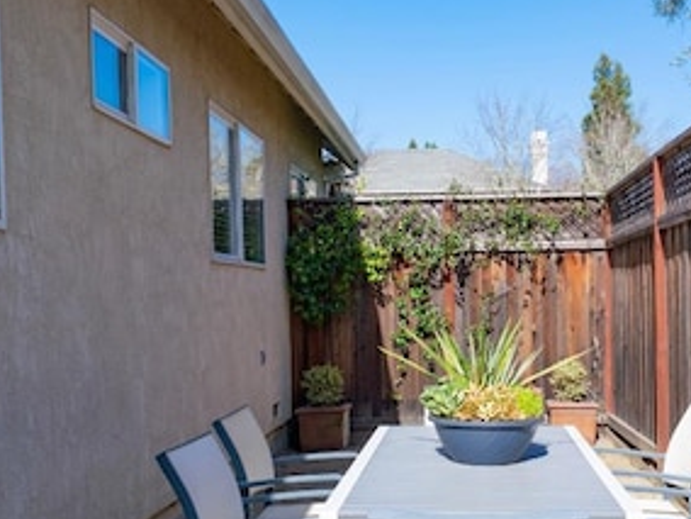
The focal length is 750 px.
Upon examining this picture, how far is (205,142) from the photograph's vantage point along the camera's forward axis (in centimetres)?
623

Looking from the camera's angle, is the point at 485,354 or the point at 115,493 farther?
the point at 115,493

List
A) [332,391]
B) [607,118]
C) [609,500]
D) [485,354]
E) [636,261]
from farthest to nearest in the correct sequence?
[607,118], [332,391], [636,261], [485,354], [609,500]

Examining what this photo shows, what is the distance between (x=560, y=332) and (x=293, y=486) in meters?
4.79

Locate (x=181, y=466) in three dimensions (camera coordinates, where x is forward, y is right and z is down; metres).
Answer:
(2.80, -0.57, 0.75)

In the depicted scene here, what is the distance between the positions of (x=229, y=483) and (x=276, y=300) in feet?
15.4

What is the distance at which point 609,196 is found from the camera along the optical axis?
7.56m

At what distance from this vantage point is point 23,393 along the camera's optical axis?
11.3 ft

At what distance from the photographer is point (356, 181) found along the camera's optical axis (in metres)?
12.8

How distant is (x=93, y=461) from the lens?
13.2 feet

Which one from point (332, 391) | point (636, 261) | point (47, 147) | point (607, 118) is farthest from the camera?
point (607, 118)

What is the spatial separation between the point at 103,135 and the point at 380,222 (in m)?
4.08

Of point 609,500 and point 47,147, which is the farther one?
point 47,147

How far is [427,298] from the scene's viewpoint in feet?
26.4

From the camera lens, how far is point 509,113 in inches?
790

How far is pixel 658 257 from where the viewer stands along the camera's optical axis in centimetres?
560

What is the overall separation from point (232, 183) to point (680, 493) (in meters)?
4.88

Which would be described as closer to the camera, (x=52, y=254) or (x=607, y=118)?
(x=52, y=254)

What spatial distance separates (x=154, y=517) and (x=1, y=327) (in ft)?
6.44

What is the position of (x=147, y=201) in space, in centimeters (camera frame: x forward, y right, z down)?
(501, -119, -35)

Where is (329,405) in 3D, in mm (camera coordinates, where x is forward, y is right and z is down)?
(7824, -126, 1518)

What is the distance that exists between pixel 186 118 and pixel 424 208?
10.1 ft

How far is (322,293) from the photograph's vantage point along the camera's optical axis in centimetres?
819
